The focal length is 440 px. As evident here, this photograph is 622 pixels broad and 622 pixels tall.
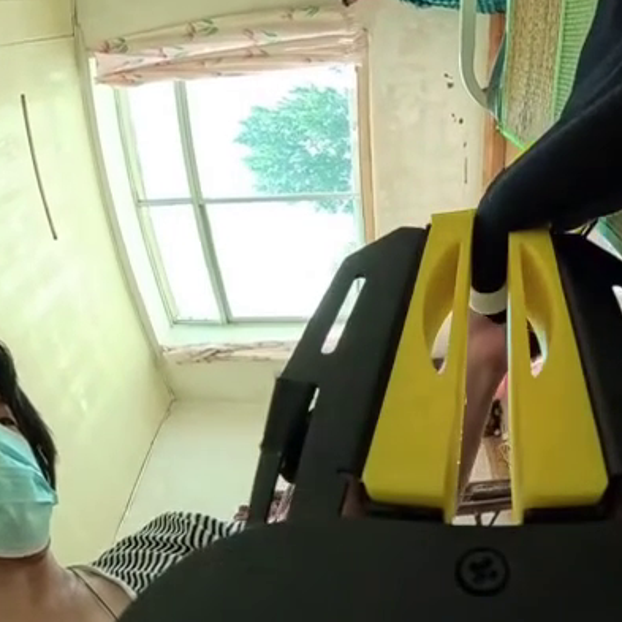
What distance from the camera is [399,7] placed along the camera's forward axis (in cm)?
235.0

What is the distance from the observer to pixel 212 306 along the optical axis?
4.305 m

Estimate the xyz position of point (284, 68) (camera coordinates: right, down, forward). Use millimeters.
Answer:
(-263, -1512, 2669)

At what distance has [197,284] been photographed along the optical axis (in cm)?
418.1

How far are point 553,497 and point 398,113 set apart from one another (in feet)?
10.087

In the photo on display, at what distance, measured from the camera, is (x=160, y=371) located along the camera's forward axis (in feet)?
14.578

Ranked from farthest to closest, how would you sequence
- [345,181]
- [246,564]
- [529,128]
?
1. [345,181]
2. [529,128]
3. [246,564]

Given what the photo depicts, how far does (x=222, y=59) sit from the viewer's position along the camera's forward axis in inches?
107.97

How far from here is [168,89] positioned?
3150 mm

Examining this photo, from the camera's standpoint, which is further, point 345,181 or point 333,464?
point 345,181

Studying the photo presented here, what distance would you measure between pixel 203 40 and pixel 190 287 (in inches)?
85.84

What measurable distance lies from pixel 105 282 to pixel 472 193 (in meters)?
2.991

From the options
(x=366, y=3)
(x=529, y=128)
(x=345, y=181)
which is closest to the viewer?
(x=529, y=128)

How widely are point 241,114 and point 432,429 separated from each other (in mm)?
3419

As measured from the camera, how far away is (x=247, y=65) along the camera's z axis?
269.2cm

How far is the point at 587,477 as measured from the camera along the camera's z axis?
0.184ft

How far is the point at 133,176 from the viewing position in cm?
361.9

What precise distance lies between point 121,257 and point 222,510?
7.067ft

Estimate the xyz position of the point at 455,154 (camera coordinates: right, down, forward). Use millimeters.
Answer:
(961, -1089, 2861)

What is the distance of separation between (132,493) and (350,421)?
431.6 centimetres

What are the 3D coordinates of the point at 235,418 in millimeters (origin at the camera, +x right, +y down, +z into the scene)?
(-735, 983, 4245)

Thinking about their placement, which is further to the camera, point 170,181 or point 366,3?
point 170,181
